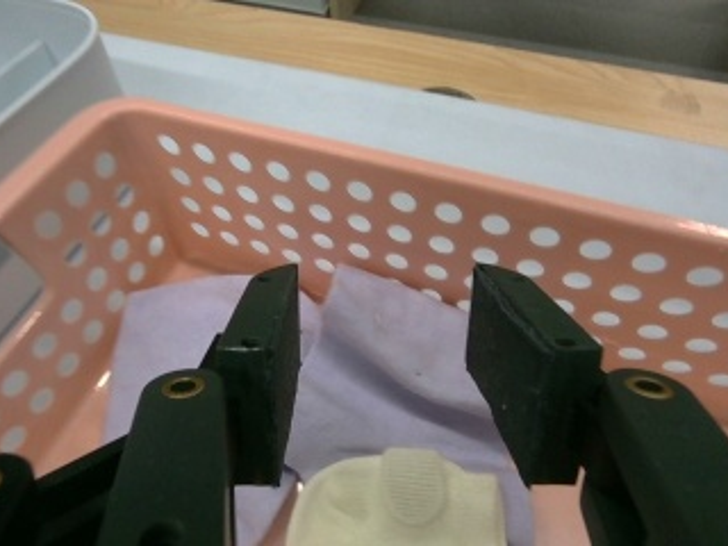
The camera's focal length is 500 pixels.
Straight-line distance, point (64, 342) to the lilac cloth @ (381, 360)?
a. 54 millimetres b. 26 millimetres c. 116 millimetres d. 245 millimetres
-> c.
Depth order question: does point (158, 167) come after point (501, 199) going away from the camera?
a. Yes b. No
-> a.
what's the gap in depth from point (64, 342) to point (578, 26)
a. 1251 millimetres b. 2346 millimetres
-> a.
Which has the larger depth value, the lilac cloth @ (381, 360) or point (42, 123)?
a. the lilac cloth @ (381, 360) b. point (42, 123)
-> b.
Quick check: how far is point (501, 199) from point (356, 328)?
a. 107 millimetres b. 62 millimetres c. 36 millimetres
-> b.
What's the camera's distance to point (574, 513)?
a. 169 millimetres b. 104 millimetres
-> a.
How far is point (42, 123) from point (158, 167)?
a. 77 millimetres b. 114 millimetres c. 53 millimetres d. 36 millimetres
-> c.
I want to know how far point (356, 328) is from the camera.
a. 165 millimetres b. 327 millimetres
-> a.
